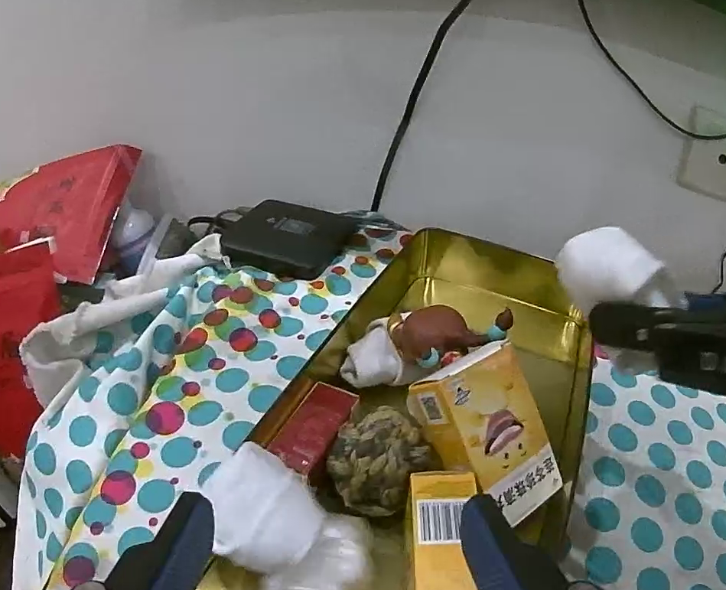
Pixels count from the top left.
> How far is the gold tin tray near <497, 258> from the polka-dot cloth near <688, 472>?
around 0.225 meters
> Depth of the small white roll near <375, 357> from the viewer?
around 0.286 meters
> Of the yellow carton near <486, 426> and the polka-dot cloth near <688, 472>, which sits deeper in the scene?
the polka-dot cloth
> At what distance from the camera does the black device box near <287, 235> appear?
around 0.439 meters
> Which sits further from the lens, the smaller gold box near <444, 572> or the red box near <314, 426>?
the red box
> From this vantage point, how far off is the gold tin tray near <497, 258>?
around 0.376 meters
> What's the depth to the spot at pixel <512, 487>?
around 0.204 meters
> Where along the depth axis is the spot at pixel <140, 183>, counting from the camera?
around 0.528 meters
